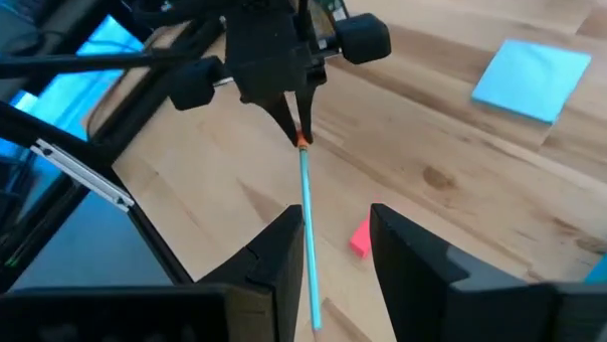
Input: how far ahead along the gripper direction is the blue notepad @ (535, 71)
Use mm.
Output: about 228 millimetres
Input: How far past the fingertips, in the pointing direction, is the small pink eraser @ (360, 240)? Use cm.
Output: about 17.4 centimetres
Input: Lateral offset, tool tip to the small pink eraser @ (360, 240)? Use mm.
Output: right by 38 millimetres
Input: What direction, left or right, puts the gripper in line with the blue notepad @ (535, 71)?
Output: right
